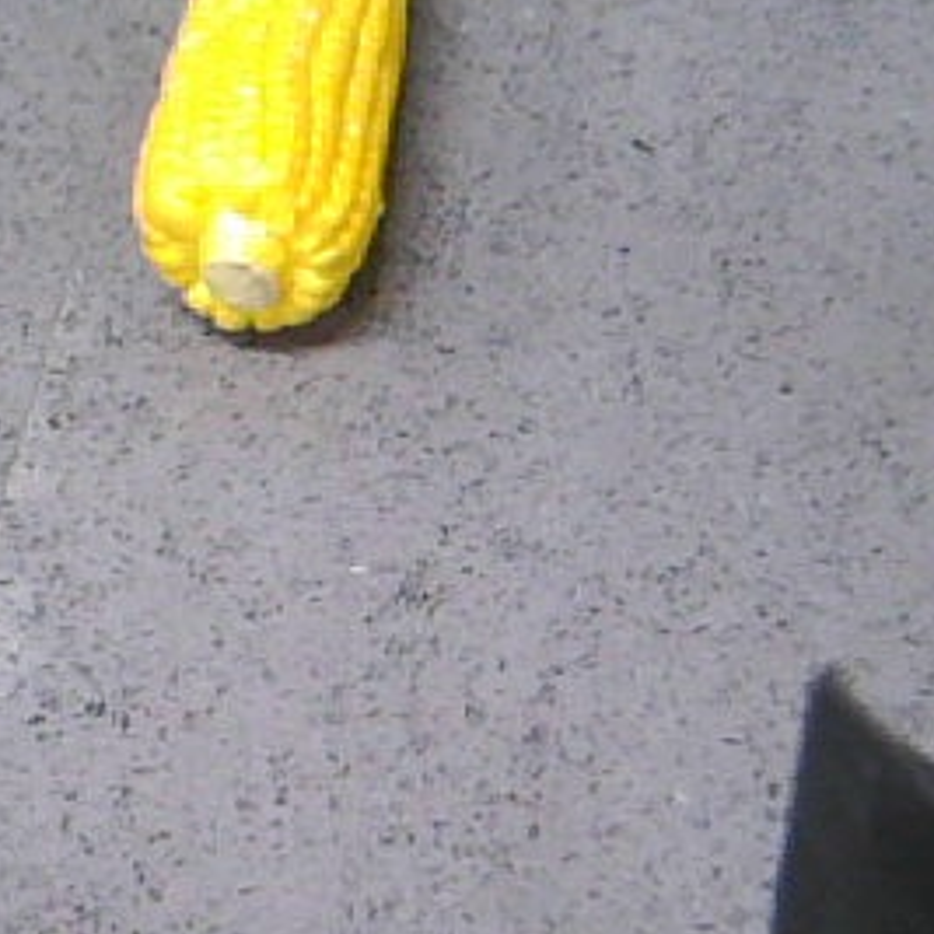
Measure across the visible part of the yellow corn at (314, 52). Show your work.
Physical size ≈ 4.6 cm
Edges: (187, 16), (395, 76)
Apparent size = √((395 - 187)² + (76 - 16)²) = 216 px
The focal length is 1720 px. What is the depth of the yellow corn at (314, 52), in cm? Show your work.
Depth = focal length × physical size / apparent size = 1720 × 4.6 / 216 = 36.6 cm
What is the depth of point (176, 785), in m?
0.306
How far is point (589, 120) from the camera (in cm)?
40.7
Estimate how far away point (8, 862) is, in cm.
29.8
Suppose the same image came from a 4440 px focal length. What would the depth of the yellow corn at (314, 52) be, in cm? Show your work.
Depth = focal length × physical size / apparent size = 4440 × 4.6 / 216 = 94.6 cm
